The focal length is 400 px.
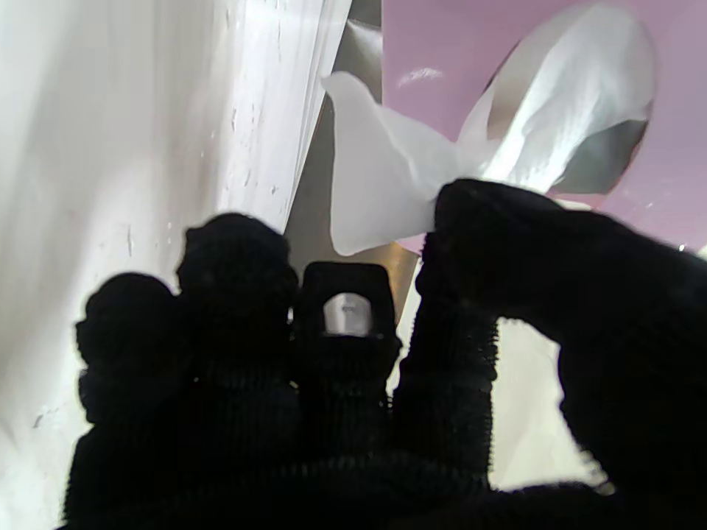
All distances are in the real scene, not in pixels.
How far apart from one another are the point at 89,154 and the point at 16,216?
3.7 centimetres

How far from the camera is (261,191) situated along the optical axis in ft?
1.252

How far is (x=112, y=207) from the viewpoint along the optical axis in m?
0.167

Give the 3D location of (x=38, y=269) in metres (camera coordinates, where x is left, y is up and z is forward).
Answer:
(0.114, -0.002, 0.135)

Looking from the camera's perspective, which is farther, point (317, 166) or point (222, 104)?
point (317, 166)

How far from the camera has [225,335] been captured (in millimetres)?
82

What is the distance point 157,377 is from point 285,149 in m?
0.381

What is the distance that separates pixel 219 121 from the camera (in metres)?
0.248

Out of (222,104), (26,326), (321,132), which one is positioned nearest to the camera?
(26,326)

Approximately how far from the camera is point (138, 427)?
0.246 ft

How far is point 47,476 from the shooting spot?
0.564ft

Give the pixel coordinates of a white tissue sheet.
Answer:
(392, 177)

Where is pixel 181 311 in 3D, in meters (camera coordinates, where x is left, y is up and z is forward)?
(0.036, -0.010, 0.080)

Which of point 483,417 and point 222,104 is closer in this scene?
point 483,417

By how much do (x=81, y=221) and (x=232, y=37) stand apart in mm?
147

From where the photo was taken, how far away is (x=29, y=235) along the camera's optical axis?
0.420ft

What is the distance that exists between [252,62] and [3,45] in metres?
0.191

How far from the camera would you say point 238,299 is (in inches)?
3.19
